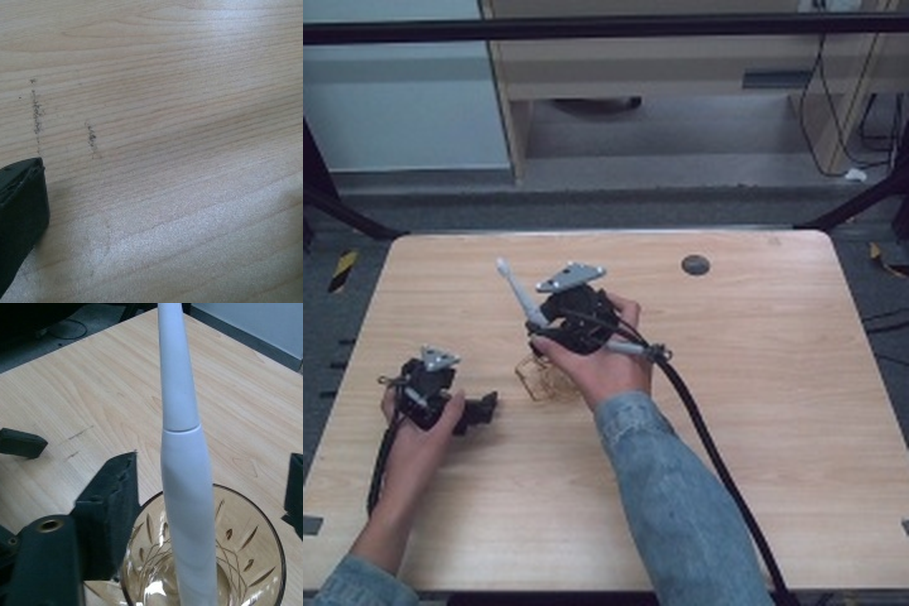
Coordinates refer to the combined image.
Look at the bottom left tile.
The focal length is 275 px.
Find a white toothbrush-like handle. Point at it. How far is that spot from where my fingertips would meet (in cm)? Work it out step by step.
Where the fingertips would meet: pixel (210, 470), depth ≈ 11.2 cm
White toothbrush-like handle: pixel (184, 467), depth ≈ 11.7 cm
Ahead = object depth - fingertip depth = 11.7 - 11.2 = 0.5 cm
Right of the fingertips ≈ -1.0 cm
Down from the fingertips ≈ -0.1 cm
Total distance = √(ahead² + right² + down²) = √(0.5² + (-1.0)² + (-0.1)²) = 1.1 cm
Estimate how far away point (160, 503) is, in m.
0.15
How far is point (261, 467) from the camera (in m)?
0.28
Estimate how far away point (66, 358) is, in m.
0.37
